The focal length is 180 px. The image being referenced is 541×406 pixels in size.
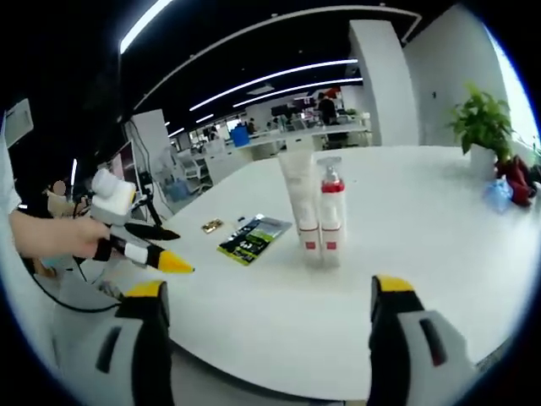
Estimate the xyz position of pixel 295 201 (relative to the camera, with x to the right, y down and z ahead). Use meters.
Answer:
(0.044, 0.000, 0.294)

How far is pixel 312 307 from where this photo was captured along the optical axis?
21.5cm

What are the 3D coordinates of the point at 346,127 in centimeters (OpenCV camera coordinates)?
(119.7, -115.7, 239.1)

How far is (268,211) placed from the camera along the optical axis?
518 mm

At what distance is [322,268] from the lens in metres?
0.277

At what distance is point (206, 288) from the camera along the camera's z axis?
29.1 cm

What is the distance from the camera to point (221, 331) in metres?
0.204

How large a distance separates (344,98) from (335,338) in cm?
627.1

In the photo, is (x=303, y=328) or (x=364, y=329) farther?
(x=303, y=328)

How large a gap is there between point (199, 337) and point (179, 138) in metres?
6.175

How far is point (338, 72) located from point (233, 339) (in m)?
6.357

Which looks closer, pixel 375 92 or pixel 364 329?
pixel 364 329

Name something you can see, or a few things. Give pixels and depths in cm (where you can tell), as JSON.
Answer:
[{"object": "pump bottle", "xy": [329, 216], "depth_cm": 23.4}, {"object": "tube", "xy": [297, 202]}]

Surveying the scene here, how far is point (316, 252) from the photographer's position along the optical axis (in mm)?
266

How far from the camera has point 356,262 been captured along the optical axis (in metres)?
0.264

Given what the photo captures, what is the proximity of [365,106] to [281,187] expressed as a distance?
19.329ft

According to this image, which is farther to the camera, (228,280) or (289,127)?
(289,127)

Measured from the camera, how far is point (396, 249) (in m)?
0.254
